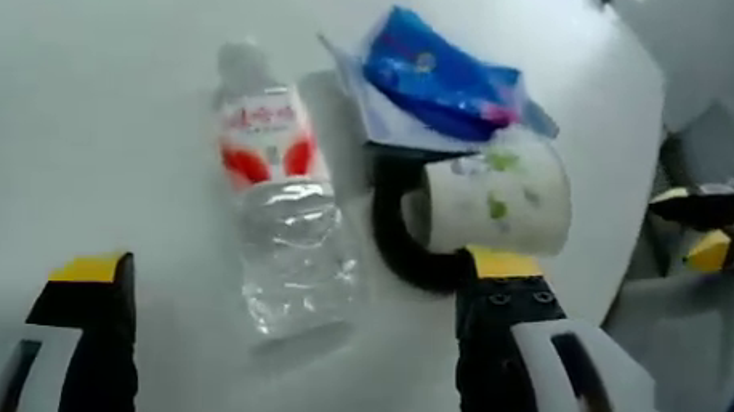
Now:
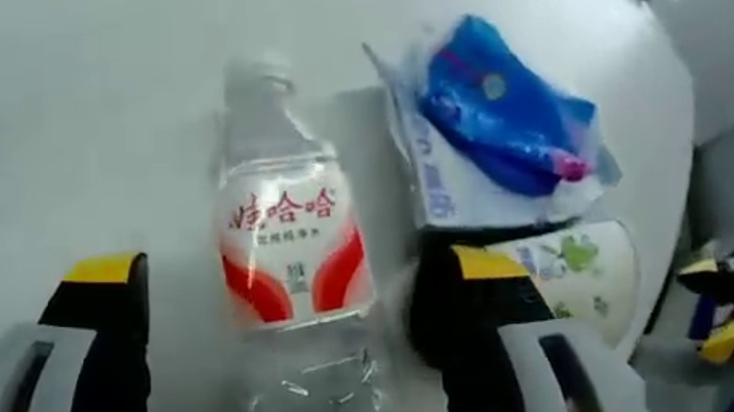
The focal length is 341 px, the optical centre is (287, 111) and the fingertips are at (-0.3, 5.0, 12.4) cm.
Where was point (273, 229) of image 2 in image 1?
[256, 126]
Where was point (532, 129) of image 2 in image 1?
[463, 90]
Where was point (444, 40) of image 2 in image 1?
[380, 26]
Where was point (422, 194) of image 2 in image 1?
[364, 125]
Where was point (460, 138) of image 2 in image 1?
[400, 97]
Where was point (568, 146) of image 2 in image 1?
[496, 101]
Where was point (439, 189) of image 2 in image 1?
[381, 125]
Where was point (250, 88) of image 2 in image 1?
[236, 60]
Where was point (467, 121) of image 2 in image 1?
[404, 83]
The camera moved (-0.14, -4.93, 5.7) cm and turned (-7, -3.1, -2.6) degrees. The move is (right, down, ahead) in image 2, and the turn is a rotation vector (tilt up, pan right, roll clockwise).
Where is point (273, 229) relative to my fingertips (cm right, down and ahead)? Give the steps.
In image 1: (256, 126)
Lens distortion: small
With the camera's turn undone = (256, 126) rotated by (7, 3.1, 2.6) degrees = (275, 83)
Shift in y = 83 − 229 = -146 px
Pixels from centre = 83 − 111 = -28 px
Depth = (focal length × move down − pixels from centre × move ahead) / shift = (341 × (-4.93) − (-28) × 5.7) / (-146) = (-1681.13 − (-159.6)) / (-146) = -1521.53 / (-146) = 10.4 cm
Right of the camera ≈ -0.4 cm
Down from the camera ≈ 3.8 cm
Offset = (right, down, depth) − fingertips = (-0.4, 3.8, 10.4) − (-0.3, 5.0, 12.4) = (-0.1, -1.2, -2.0) cm
Between the fingers? maybe
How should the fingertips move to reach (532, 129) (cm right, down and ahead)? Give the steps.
In image 1: (463, 90)
Lens distortion: too large to triangulate
Depth by eye ≈ 17.4 cm
Right of the camera ≈ 15.5 cm
Down from the camera ≈ 1.1 cm
Offset = (right, down, depth) − fingertips = (15.5, 1.1, 17.4) − (-0.3, 5.0, 12.4) = (15.8, -3.9, 5.0) cm
Between the fingers? no
